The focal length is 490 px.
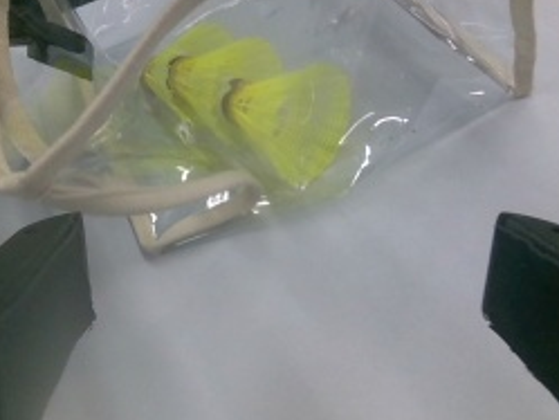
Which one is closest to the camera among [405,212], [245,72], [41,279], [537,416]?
[41,279]

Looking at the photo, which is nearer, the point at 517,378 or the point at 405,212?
the point at 517,378

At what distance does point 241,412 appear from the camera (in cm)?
21.6

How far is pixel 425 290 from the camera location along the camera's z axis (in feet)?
0.785

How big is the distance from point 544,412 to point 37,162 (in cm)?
21.2

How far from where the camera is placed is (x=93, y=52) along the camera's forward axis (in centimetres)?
26.3

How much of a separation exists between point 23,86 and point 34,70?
1.8 centimetres

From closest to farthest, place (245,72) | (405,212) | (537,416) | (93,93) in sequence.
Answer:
1. (537,416)
2. (405,212)
3. (245,72)
4. (93,93)

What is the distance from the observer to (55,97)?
354 millimetres

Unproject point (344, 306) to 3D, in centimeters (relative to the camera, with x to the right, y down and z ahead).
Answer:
(3.1, 4.7, 23.9)

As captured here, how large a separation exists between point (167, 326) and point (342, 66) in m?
0.207

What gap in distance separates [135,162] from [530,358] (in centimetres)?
26.0

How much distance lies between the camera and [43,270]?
74mm

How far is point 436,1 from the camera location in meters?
0.358

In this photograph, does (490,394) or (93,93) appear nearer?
(490,394)

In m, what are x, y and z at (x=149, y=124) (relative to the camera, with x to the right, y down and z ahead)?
(-0.088, -0.058, 0.323)

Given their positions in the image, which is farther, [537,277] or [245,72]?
[245,72]

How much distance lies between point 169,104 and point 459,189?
0.590ft

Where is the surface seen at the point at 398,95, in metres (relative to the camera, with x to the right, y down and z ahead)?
(0.074, -0.072, 0.313)

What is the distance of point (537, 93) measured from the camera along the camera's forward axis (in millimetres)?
301

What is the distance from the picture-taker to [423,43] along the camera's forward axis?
0.337m

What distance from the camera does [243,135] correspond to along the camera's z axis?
281mm

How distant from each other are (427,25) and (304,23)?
3.46 inches
